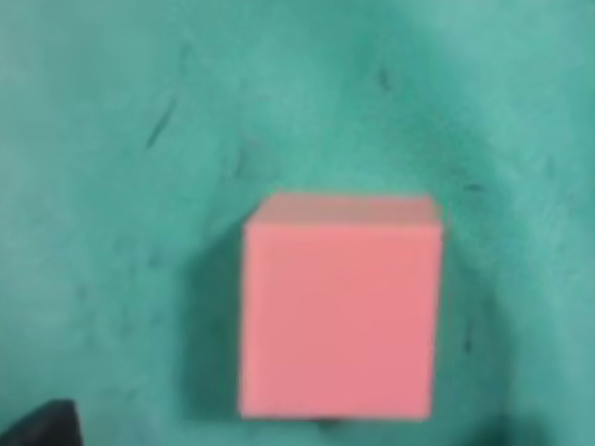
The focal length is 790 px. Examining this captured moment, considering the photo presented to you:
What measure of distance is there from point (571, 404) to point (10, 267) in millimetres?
119

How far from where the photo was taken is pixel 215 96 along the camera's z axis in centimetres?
16.0

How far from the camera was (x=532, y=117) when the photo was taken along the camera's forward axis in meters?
0.155

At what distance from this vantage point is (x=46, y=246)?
16.7cm

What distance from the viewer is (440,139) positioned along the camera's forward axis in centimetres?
15.7

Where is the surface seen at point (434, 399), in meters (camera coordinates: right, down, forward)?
(0.029, 0.037, 0.164)

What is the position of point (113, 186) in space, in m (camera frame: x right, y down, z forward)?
(-0.037, -0.007, 0.165)

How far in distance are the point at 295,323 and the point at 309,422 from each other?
0.044 m

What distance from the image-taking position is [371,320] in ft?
0.427

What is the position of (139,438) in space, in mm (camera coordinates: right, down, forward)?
(-33, 46, 171)

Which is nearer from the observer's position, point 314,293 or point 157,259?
point 314,293

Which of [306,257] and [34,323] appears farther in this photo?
[34,323]

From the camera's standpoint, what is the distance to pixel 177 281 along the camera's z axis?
0.544ft

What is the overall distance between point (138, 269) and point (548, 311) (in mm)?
85

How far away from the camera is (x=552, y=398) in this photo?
16.2cm

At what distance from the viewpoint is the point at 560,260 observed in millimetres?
158

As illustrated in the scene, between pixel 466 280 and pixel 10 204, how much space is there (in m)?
0.093

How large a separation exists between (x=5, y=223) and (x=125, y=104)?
0.034 meters

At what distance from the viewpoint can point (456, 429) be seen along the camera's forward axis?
16.4 centimetres

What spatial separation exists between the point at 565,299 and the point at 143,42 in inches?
3.90
